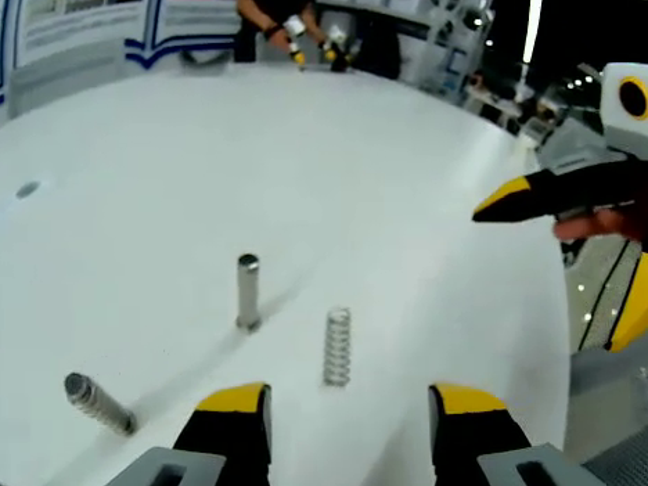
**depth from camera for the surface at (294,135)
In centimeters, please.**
45.0

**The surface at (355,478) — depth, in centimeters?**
11.9

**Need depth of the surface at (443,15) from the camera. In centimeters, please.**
144.2

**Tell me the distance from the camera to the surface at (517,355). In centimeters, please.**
19.7

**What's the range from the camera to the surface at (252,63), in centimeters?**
105.7

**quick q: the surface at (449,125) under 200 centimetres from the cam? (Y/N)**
Y

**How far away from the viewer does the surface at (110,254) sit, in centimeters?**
19.7

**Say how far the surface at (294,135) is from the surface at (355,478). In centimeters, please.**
45.0

